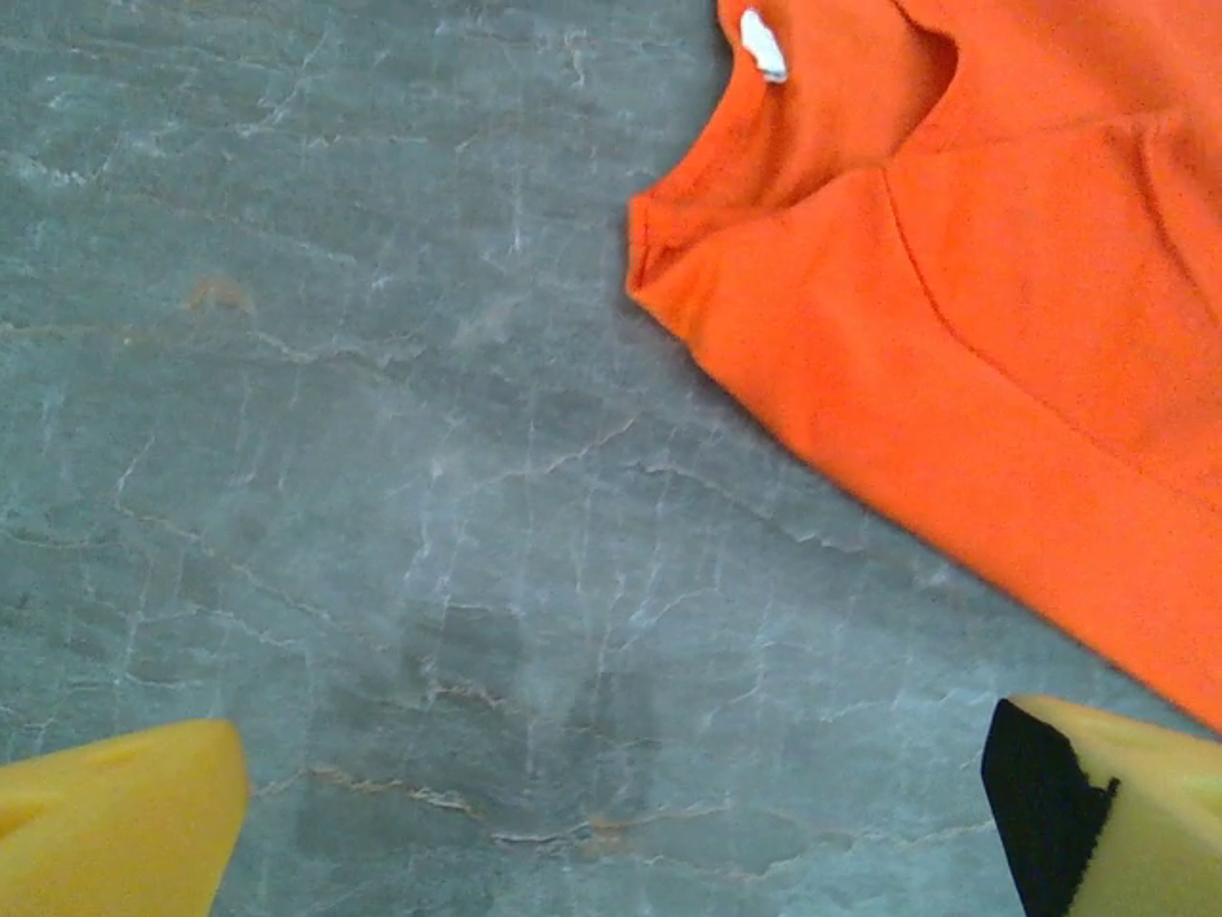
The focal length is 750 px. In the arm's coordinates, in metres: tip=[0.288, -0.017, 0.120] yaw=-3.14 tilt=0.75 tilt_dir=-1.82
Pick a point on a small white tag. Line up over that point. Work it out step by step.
Small white tag: pixel (757, 37)
Spot straight below the gripper: (521, 701)
Gap right in the picture: about 0.074 m
Gap up in the picture: about 0.215 m
Picture right, in the arm's axes = (cos(yaw), sin(yaw)) = (cos(-3.14), sin(-3.14)) = (-1.000, -0.002)
Picture up, in the arm's axes = (-sin(yaw), cos(yaw)) = (0.002, -1.000)
Move = gap right * picture right + gap up * picture up = 0.074 * (-1.000, -0.002) + 0.215 * (0.002, -1.000) = (-0.074, -0.215) m
Goal = tip + move = (0.288, -0.017) + (-0.074, -0.215) = (0.214, -0.232) m
Distance to move = sqrt((-0.074)^2 + (-0.215)^2) = 0.227 m
Lined up to begin with (within 0.02 m)? 0.227 >= 0.02, so no
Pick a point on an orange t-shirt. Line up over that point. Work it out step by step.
Orange t-shirt: pixel (936, 247)
Spot straight below the gripper: (521, 701)
Gap right in the picture: about 0.136 m
Gap up in the picture: about 0.144 m
Picture right, in the arm's axes = (cos(yaw), sin(yaw)) = (cos(-3.14), sin(-3.14)) = (-1.000, -0.002)
Picture up, in the arm's axes = (-sin(yaw), cos(yaw)) = (0.002, -1.000)
Move = gap right * picture right + gap up * picture up = 0.136 * (-1.000, -0.002) + 0.144 * (0.002, -1.000) = (-0.136, -0.144) m
Goal = tip + move = (0.288, -0.017) + (-0.136, -0.144) = (0.152, -0.161) m
Distance to move = sqrt((-0.136)^2 + (-0.144)^2) = 0.198 m
Lined up to begin with (within 0.02 m)? 0.198 >= 0.02, so no
